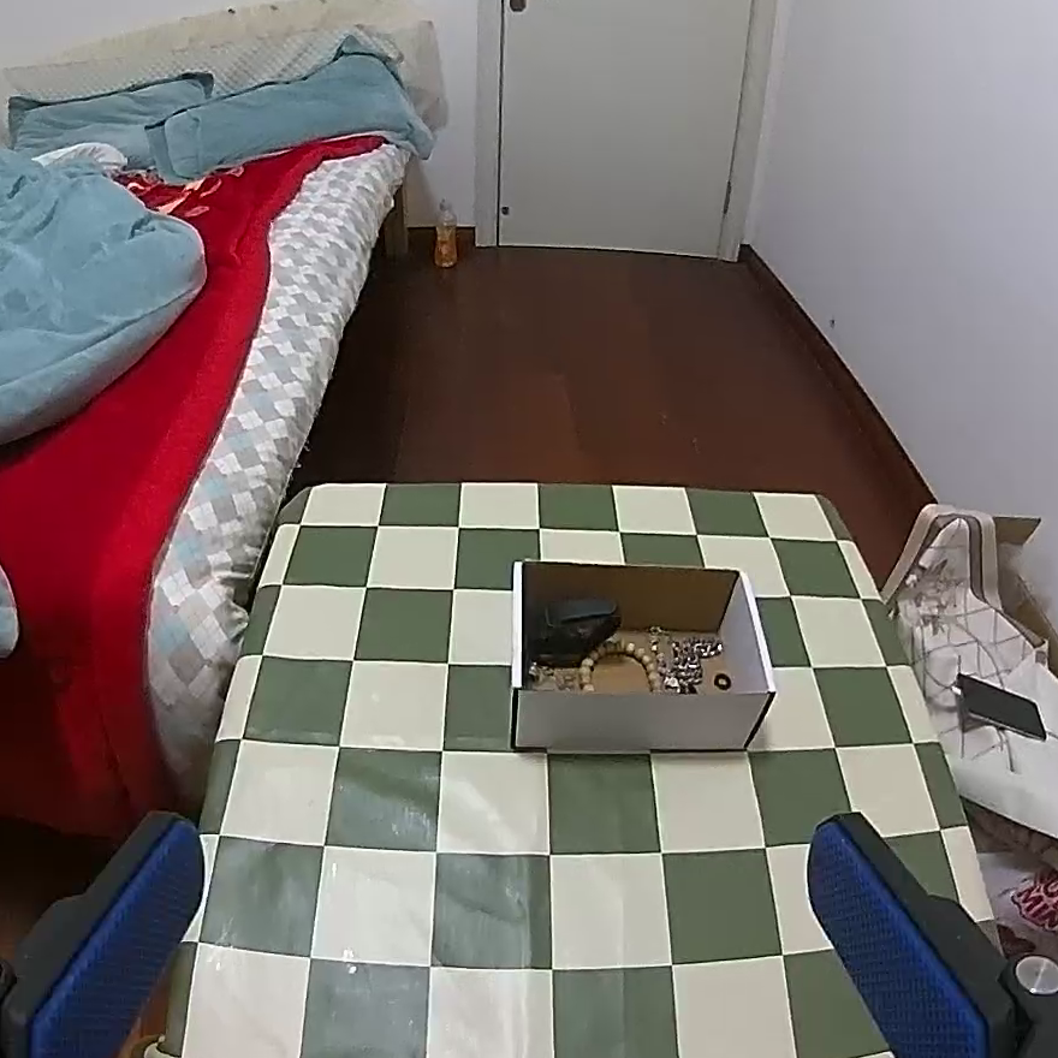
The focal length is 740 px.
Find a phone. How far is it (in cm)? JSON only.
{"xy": [986, 706], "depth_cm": 83.5}
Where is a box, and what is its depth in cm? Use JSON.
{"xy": [712, 602], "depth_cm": 58.1}
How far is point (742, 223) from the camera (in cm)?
227.0
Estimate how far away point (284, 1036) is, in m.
0.38
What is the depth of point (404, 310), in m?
2.00
